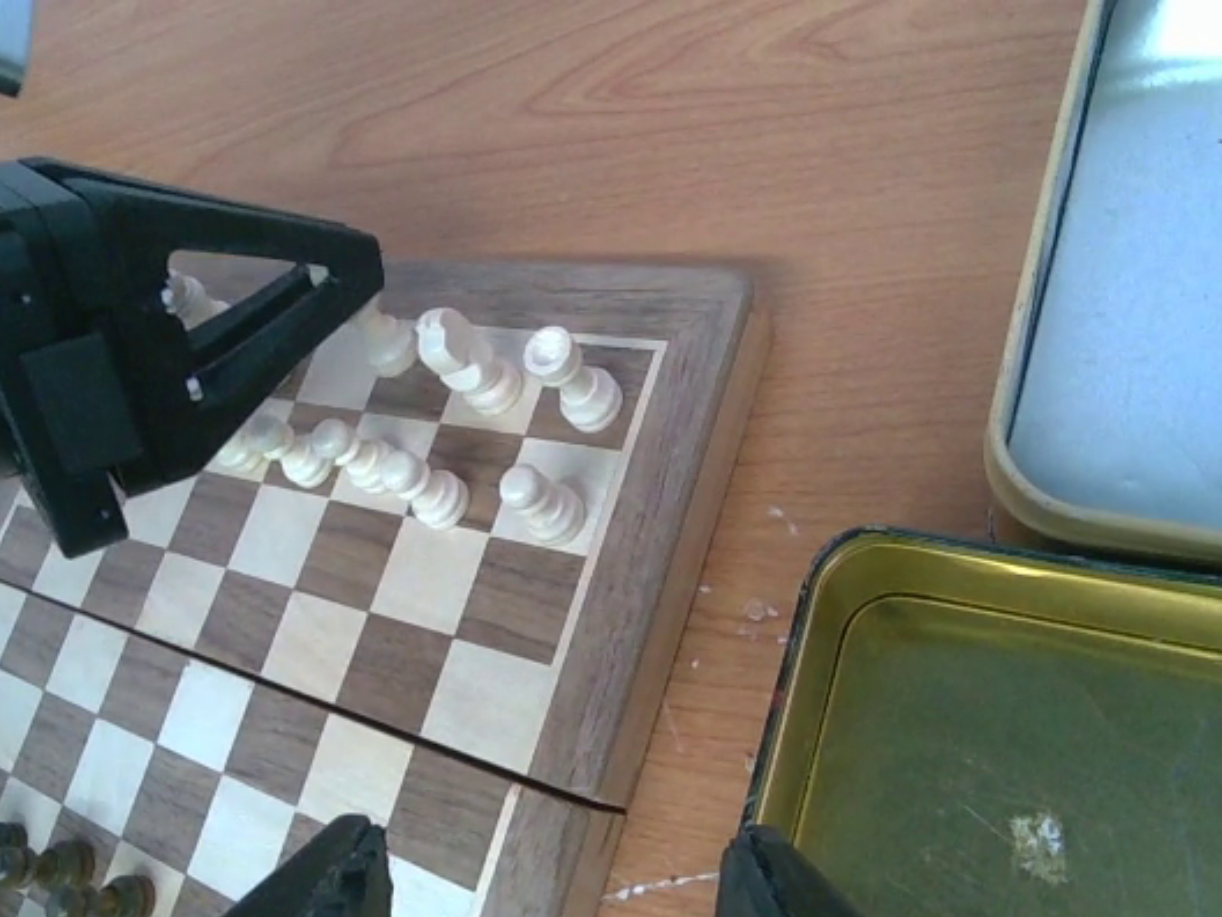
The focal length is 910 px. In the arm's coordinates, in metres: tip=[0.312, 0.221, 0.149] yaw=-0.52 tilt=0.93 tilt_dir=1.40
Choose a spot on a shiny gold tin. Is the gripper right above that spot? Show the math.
Shiny gold tin: pixel (1026, 753)
Where the gripper would land: (816, 881)
Error right in the picture ≈ 0.048 m
Error up in the picture ≈ 0.025 m
Picture right, in the arm's axes = (cos(yaw), sin(yaw)) = (cos(-0.52), sin(-0.52)) = (0.868, -0.497)
Picture up, in the arm's axes = (-sin(yaw), cos(yaw)) = (0.497, 0.868)
Move = error right × picture right + error up × picture up = 0.048 × (0.868, -0.497) + 0.025 × (0.497, 0.868) = (0.054, -0.002) m
Goal = tip + move = (0.312, 0.221) + (0.054, -0.002) = (0.366, 0.219) m
Distance to move = √(0.054² + (-0.002)²) = 0.054 m
Lined up (within 0.02 m)? 0.054 ≥ 0.02, so no
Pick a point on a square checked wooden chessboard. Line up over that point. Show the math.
Square checked wooden chessboard: pixel (508, 649)
Where the gripper would land: (816, 881)
Error right in the picture ≈ -0.067 m
Error up in the picture ≈ 0.057 m
Picture right, in the arm's axes = (cos(yaw), sin(yaw)) = (cos(-0.52), sin(-0.52)) = (0.868, -0.497)
Picture up, in the arm's axes = (-sin(yaw), cos(yaw)) = (0.497, 0.868)
Move = error right × picture right + error up × picture up = -0.067 × (0.868, -0.497) + 0.057 × (0.497, 0.868) = (-0.030, 0.083) m
Goal = tip + move = (0.312, 0.221) + (-0.030, 0.083) = (0.282, 0.304) m
Distance to move = √((-0.030)² + 0.083²) = 0.088 m
Already lined up (within 0.02 m)? 0.088 ≥ 0.02, so no
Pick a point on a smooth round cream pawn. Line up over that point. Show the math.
Smooth round cream pawn: pixel (554, 515)
Where the gripper would land: (816, 881)
Error right in the picture ≈ -0.049 m
Error up in the picture ≈ 0.088 m
Picture right, in the arm's axes = (cos(yaw), sin(yaw)) = (cos(-0.52), sin(-0.52)) = (0.868, -0.497)
Picture up, in the arm's axes = (-sin(yaw), cos(yaw)) = (0.497, 0.868)
Move = error right × picture right + error up × picture up = -0.049 × (0.868, -0.497) + 0.088 × (0.497, 0.868) = (0.001, 0.101) m
Goal = tip + move = (0.312, 0.221) + (0.001, 0.101) = (0.313, 0.322) m
Distance to move = √(0.001² + 0.101²) = 0.101 m
Already lined up (within 0.02 m)? 0.101 ≥ 0.02, so no
